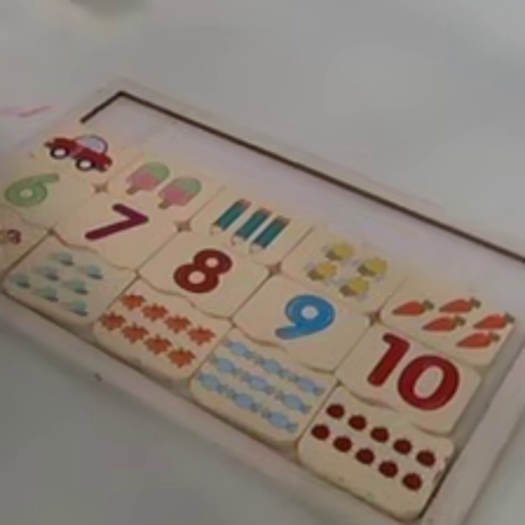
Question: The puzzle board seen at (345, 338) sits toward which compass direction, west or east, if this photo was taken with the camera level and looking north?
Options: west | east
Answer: east

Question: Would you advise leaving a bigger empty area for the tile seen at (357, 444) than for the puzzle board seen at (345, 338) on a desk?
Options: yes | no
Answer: no

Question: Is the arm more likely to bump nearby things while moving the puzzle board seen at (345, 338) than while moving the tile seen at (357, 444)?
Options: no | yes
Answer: yes

